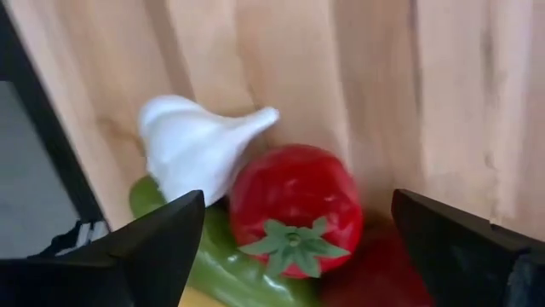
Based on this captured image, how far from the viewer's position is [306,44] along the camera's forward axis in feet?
0.50

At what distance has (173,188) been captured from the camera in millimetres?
134

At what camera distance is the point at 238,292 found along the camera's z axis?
160 mm

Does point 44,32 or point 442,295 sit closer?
point 442,295

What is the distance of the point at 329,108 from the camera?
0.16 metres

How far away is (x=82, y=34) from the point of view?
0.529ft

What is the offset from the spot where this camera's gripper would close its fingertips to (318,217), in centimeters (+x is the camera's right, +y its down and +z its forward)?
(0.7, 0.9, 1.2)

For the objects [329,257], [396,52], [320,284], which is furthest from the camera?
[320,284]

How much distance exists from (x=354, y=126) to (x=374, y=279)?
0.286 ft

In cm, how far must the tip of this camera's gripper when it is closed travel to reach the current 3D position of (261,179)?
3.2

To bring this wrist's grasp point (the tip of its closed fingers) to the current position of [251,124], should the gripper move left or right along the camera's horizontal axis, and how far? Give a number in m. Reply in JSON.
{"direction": "left", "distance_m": 0.025}

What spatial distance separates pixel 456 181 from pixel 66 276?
195mm

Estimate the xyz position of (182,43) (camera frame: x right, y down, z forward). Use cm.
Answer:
(-5.5, -6.4, 15.8)

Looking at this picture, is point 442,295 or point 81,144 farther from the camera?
point 81,144

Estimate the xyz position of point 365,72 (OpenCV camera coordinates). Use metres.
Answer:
(0.050, -0.046, 0.155)

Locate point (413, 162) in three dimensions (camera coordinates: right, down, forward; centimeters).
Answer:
(8.4, 0.5, 17.1)

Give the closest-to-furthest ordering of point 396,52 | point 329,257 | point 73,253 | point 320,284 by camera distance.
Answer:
point 73,253
point 329,257
point 396,52
point 320,284

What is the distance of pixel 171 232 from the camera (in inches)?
3.10

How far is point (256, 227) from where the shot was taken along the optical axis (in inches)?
5.10

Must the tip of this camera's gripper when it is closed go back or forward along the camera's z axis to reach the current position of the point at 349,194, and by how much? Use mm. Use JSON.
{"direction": "forward", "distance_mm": 22}

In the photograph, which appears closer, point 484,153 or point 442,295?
point 442,295

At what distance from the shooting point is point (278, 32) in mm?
152

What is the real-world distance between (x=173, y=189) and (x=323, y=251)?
0.08 m

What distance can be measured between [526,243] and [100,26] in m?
0.21

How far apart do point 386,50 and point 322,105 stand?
0.148ft

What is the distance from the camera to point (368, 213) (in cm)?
18.6

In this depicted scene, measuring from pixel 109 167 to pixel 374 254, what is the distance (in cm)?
18.2
